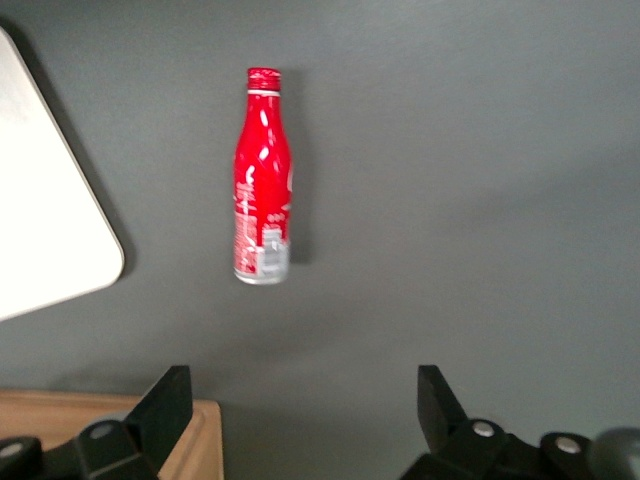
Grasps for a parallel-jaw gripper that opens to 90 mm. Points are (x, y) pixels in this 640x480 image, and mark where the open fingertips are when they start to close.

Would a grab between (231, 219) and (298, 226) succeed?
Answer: Yes

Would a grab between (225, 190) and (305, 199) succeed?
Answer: Yes

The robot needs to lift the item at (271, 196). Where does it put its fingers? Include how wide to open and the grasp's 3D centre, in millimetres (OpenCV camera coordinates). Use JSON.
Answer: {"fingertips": [[226, 176], [304, 181]], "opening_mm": 71, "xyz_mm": [-54, -56, 350]}

